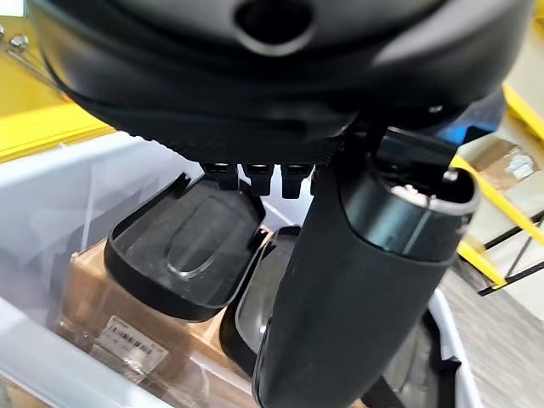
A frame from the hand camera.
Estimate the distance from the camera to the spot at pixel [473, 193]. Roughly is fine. 7 cm
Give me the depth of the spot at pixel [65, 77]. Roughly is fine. 6 cm
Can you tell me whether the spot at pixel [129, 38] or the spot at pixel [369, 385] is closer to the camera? the spot at pixel [129, 38]
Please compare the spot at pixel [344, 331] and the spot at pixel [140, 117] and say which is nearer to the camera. the spot at pixel [140, 117]
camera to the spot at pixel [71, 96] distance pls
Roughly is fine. 6 cm
